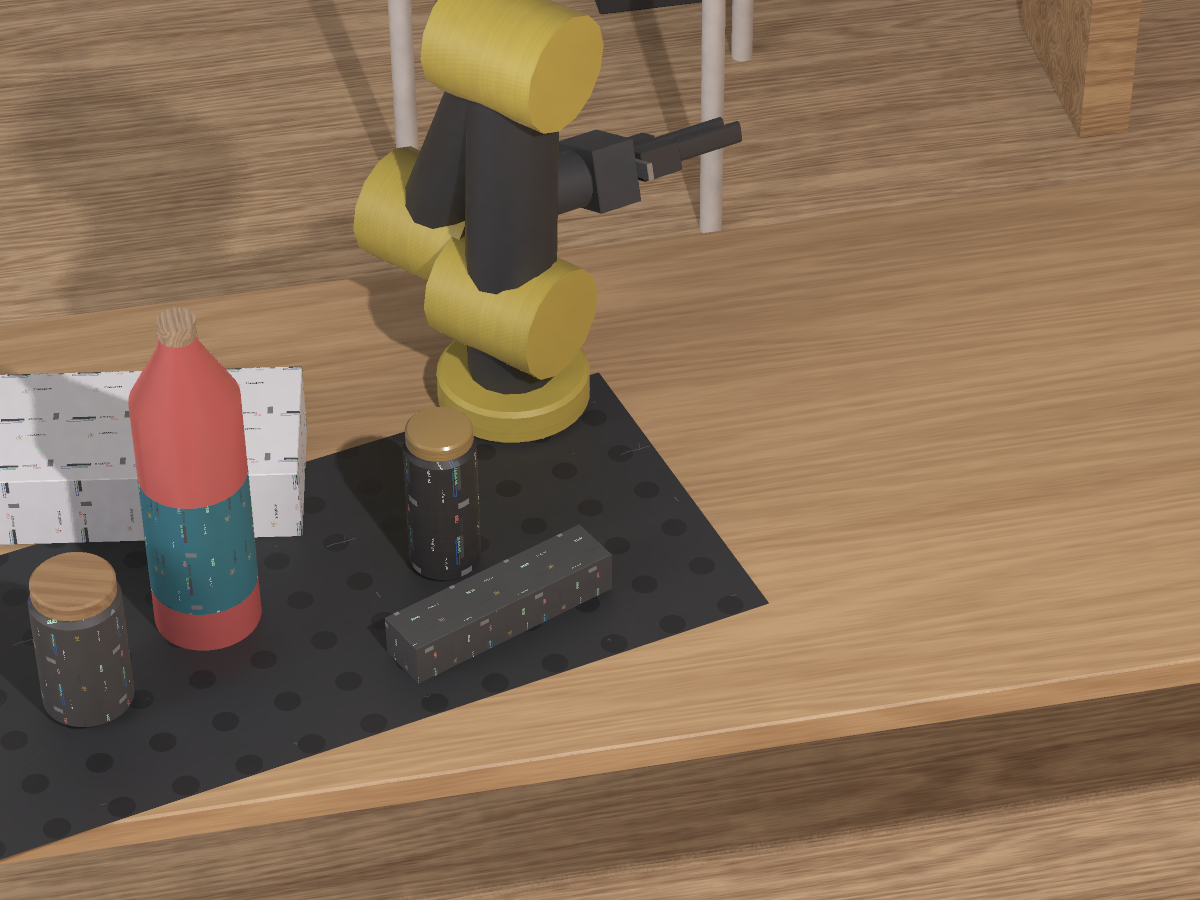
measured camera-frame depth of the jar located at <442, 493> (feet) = 9.7
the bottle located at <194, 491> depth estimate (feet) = 9.3
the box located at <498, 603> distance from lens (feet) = 9.6
